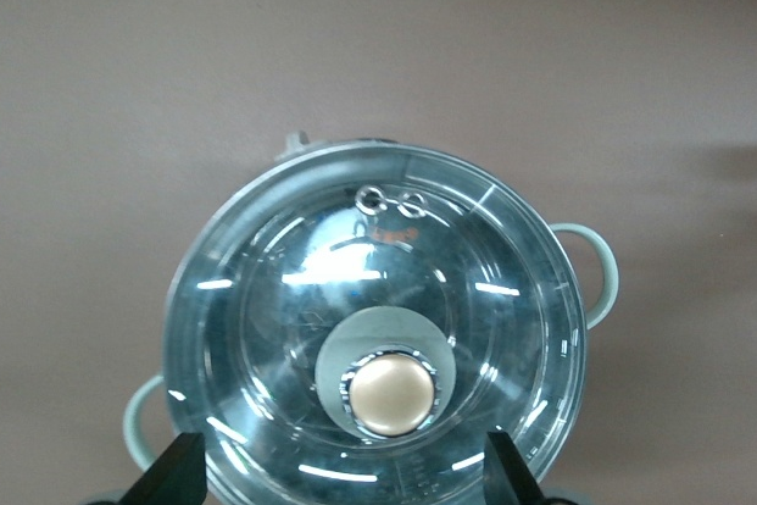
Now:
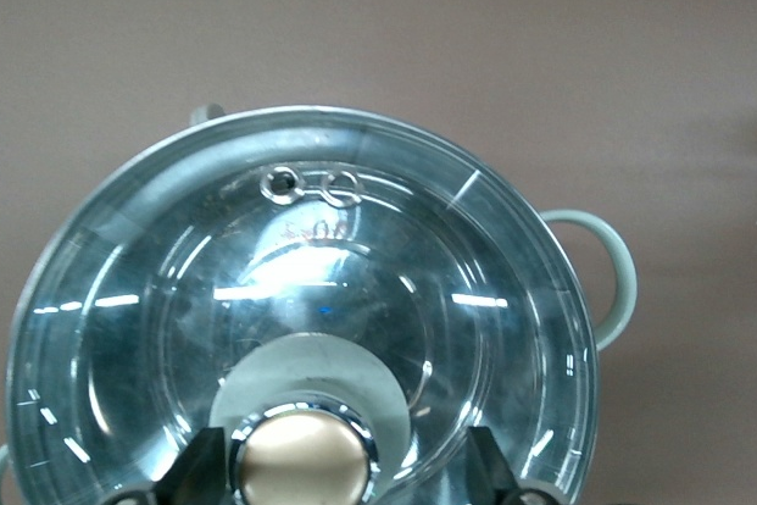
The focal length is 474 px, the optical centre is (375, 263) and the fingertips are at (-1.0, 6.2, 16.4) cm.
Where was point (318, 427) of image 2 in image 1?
[401, 365]
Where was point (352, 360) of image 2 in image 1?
[418, 325]
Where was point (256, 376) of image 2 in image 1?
[351, 334]
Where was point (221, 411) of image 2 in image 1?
[327, 359]
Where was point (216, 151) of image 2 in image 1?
[315, 172]
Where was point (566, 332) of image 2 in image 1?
[564, 314]
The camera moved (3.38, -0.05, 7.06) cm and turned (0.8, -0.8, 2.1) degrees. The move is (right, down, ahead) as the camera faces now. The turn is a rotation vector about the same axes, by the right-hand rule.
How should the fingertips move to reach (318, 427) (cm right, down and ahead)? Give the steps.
In image 1: (401, 365)
Lens distortion: small
With the camera's turn undone = (401, 365) rotated by (-0.8, 0.8, -2.1) degrees = (412, 371)
Disparity in x = 412 − 318 = 94 px
Pixels from centre = 412 − 375 = 37 px
Depth = (focal length × move right − pixels from centre × move ahead) ÷ disparity = (474 × 3.38 − 37 × 7.06) ÷ 94 = (1602.12 − 261.22) ÷ 94 = 1340.9 ÷ 94 = 14.3 cm
Right of the camera = (x − centre x) × depth ÷ focal length = (318 − 375) × 14.3 ÷ 474 = -1.7 cm
Down from the camera = (y − centre y) × depth ÷ focal length = (427 − 263) × 14.3 ÷ 474 = 4.9 cm
Offset = (right, down, depth) − fingertips = (-1.7, 4.9, 14.3) − (-1.0, 6.2, 16.4) = (-0.7, -1.3, -2.1) cm
Between the fingers? maybe
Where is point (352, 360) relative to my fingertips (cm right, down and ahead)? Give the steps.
In image 1: (418, 325)
Lens distortion: small
With the camera's turn undone = (418, 325) rotated by (-0.8, 0.8, -2.1) degrees = (427, 330)
Disparity in x = 427 − 352 = 75 px
Pixels from centre = 427 − 375 = 52 px
Depth = (focal length × move right − pixels from centre × move ahead) ÷ disparity = (474 × 3.38 − 52 × 7.06) ÷ 75 = (1602.12 − 367.12) ÷ 75 = 1235 ÷ 75 = 16.5 cm
Right of the camera = (x − centre x) × depth ÷ focal length = (352 − 375) × 16.5 ÷ 474 = -0.8 cm
Down from the camera = (y − centre y) × depth ÷ focal length = (360 − 263) × 16.5 ÷ 474 = 3.4 cm
Offset = (right, down, depth) − fingertips = (-0.8, 3.4, 16.5) − (-1.0, 6.2, 16.4) = (0.2, -2.8, 0.1) cm
Between the fingers? no
